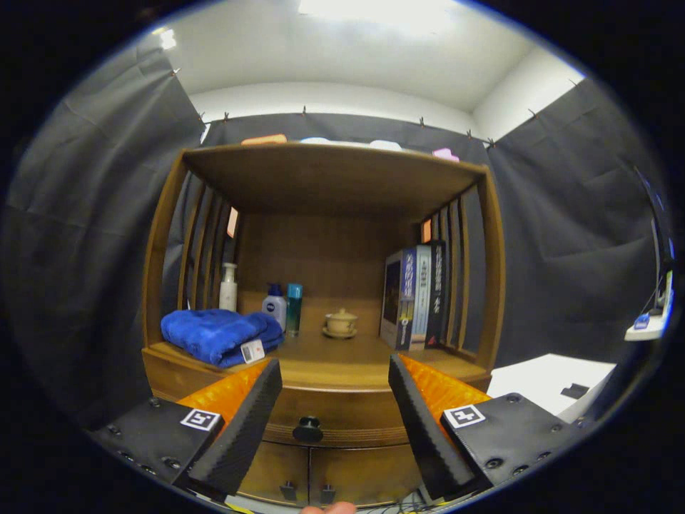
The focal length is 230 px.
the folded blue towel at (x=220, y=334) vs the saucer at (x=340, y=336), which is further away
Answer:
the saucer
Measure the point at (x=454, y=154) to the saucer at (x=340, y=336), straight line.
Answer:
158.6 centimetres
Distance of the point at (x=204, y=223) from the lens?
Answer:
46.5 centimetres
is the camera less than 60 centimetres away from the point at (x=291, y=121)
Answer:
no
